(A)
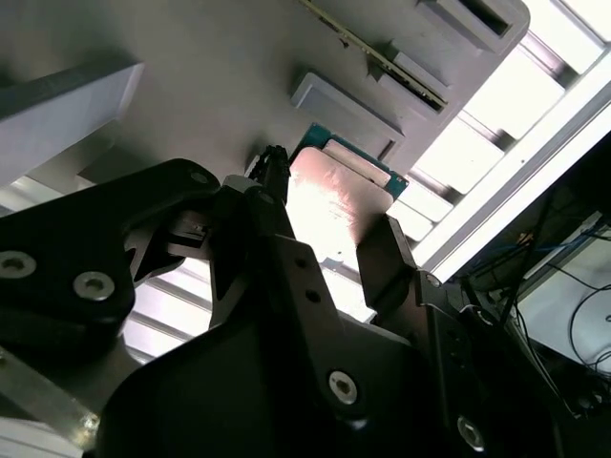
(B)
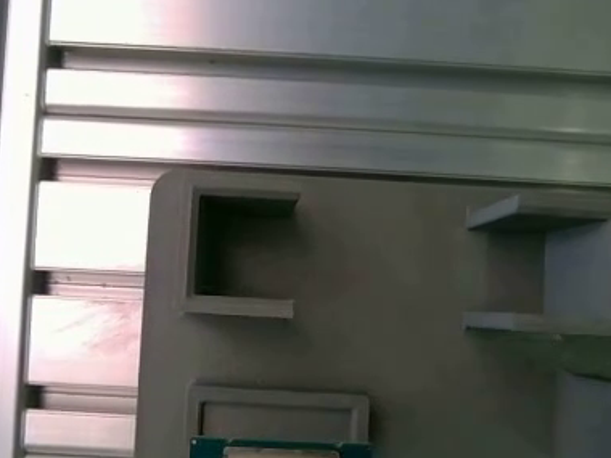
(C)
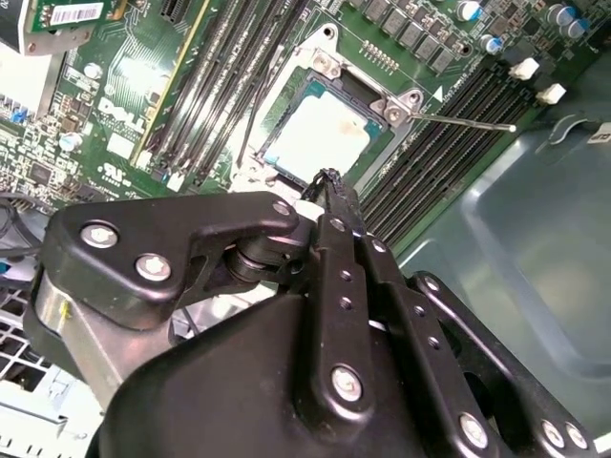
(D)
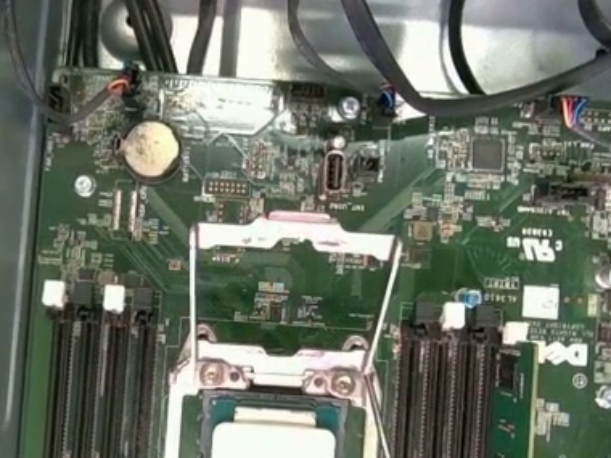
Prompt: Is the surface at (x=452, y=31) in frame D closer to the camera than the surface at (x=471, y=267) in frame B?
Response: No.

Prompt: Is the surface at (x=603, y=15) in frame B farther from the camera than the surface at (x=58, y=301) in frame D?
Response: Yes.

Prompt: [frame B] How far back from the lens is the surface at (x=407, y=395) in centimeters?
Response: Approx. 21.4 centimeters.

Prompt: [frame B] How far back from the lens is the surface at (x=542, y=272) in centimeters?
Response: Approx. 22.3 centimeters.

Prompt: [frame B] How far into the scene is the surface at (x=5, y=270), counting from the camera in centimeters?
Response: Approx. 21.2 centimeters.

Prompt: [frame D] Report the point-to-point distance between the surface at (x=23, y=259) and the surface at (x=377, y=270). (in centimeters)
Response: Approx. 12.7 centimeters.

